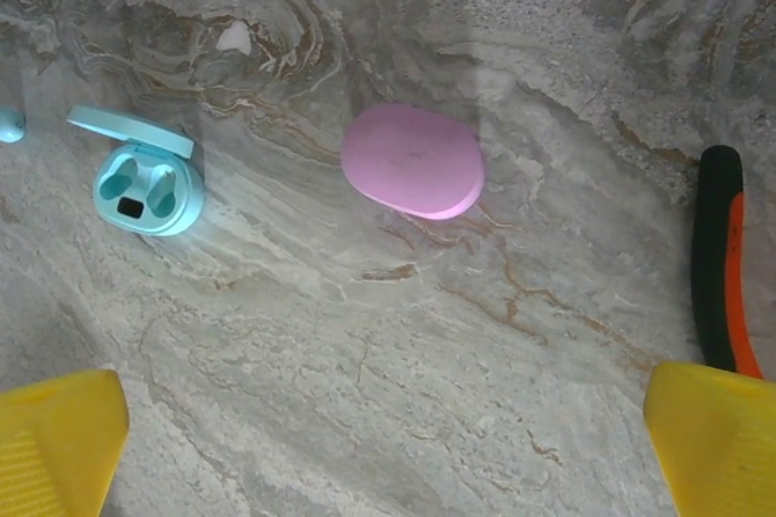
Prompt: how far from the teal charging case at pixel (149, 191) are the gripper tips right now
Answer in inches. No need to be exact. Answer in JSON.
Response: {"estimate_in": 8}

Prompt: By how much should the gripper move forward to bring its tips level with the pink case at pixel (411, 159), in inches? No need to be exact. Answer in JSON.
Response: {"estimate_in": 5}

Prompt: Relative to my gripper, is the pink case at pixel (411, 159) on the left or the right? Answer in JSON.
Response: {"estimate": "right"}

